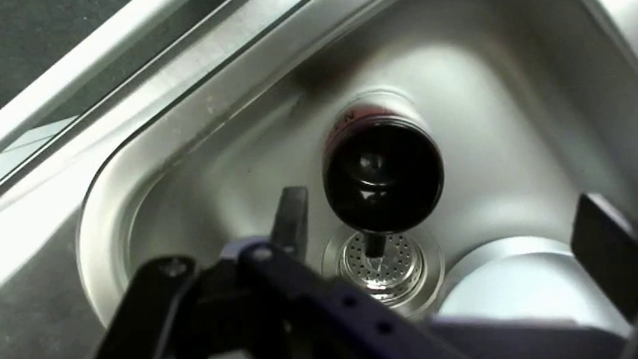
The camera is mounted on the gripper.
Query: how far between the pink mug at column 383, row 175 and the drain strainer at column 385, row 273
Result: 15.4 centimetres.
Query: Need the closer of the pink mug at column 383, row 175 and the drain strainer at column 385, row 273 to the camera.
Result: The pink mug.
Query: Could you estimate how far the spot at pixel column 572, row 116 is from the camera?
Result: 41.1 centimetres.
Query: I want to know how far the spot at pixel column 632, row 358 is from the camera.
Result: 7.5 centimetres.
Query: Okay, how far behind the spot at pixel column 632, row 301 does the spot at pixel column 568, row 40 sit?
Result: 21.0 centimetres.
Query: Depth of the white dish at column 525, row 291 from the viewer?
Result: 47.6 centimetres.
